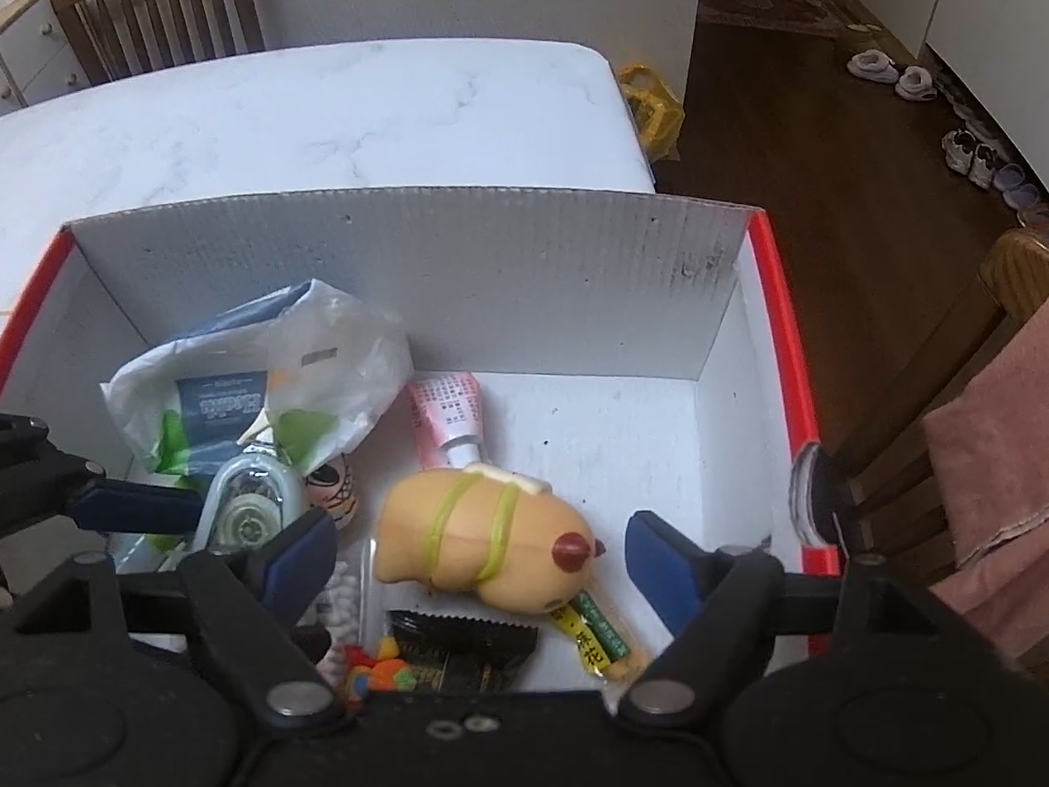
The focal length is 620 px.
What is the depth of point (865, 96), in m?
1.689
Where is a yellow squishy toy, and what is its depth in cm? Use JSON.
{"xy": [480, 541], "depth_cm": 19.3}
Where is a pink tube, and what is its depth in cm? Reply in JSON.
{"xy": [451, 417], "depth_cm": 24.4}
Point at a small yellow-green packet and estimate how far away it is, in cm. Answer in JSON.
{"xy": [595, 632], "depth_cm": 20.3}
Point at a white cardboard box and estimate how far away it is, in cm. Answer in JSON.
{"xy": [414, 252], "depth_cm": 22.4}
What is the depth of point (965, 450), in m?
0.359
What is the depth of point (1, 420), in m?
0.153
